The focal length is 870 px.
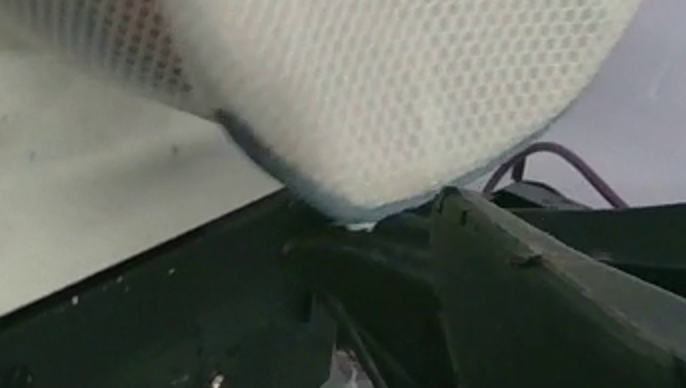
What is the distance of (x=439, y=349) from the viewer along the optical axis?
21.7 cm

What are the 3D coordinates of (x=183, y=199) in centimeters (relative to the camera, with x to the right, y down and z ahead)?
(-6.6, 0.2, 34.9)

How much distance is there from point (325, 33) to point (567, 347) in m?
0.086

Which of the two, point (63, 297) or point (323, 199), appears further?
point (63, 297)

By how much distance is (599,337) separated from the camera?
92 millimetres

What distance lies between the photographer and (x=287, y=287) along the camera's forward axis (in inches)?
17.85

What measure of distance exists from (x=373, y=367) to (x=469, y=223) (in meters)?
0.099

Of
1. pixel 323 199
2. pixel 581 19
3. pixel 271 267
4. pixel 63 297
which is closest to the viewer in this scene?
pixel 323 199

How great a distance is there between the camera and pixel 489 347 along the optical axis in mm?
125

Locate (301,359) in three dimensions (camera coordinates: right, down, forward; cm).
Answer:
(-2.5, 9.1, 49.5)

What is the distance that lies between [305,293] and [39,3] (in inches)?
12.44

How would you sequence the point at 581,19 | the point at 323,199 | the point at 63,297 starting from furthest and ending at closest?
the point at 63,297
the point at 581,19
the point at 323,199

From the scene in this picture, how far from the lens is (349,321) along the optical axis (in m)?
0.215

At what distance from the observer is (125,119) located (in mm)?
300

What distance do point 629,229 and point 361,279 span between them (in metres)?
0.070

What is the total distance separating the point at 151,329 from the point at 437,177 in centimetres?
18.7

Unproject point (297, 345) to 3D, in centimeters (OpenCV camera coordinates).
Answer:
(-2.7, 8.2, 48.5)

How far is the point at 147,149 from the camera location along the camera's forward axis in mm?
317

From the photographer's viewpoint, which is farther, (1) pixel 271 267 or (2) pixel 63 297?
(1) pixel 271 267

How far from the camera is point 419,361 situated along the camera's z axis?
221mm

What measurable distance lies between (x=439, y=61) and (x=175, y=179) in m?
0.172

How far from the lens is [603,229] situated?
226mm
